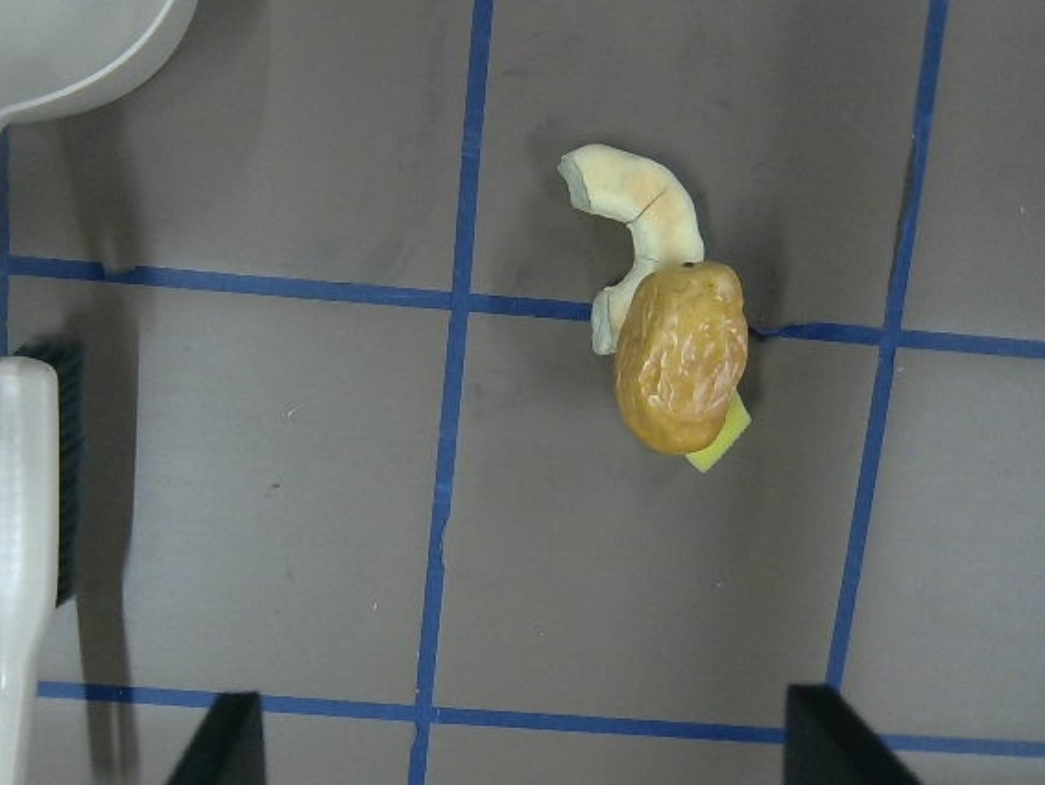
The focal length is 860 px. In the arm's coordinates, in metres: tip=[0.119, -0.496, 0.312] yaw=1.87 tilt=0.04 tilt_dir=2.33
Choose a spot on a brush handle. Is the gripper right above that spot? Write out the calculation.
Brush handle: at (17, 407)
Spot straight below the gripper: (464, 459)
Gap right in the picture ≈ -0.211 m
Gap up in the picture ≈ 0.039 m
Picture right, in the arm's axes = (cos(yaw), sin(yaw)) = (cos(1.87), sin(1.87)) = (-0.295, 0.956)
Picture up, in the arm's axes = (-sin(yaw), cos(yaw)) = (-0.956, -0.295)
Move = gap right * picture right + gap up * picture up = -0.211 * (-0.295, 0.956) + 0.039 * (-0.956, -0.295) = (0.025, -0.213) m
Goal = tip + move = (0.119, -0.496) + (0.025, -0.213) = (0.144, -0.709) m
Length of the move = sqrt(0.025^2 + (-0.213)^2) = 0.214 m
Lined up (within 0.02 m)? 0.214 >= 0.02, so no
